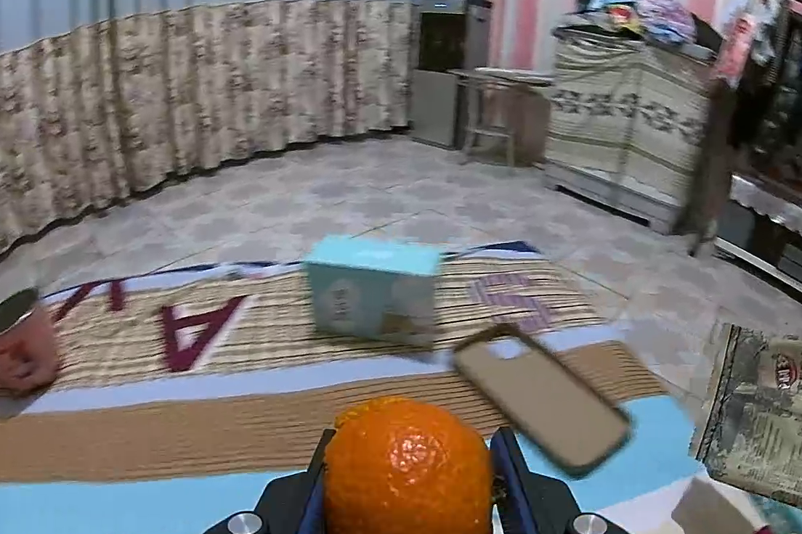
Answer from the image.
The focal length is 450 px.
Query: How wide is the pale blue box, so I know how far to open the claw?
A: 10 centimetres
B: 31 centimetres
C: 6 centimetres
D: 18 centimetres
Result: A
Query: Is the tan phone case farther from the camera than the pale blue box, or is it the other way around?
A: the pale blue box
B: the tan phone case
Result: A
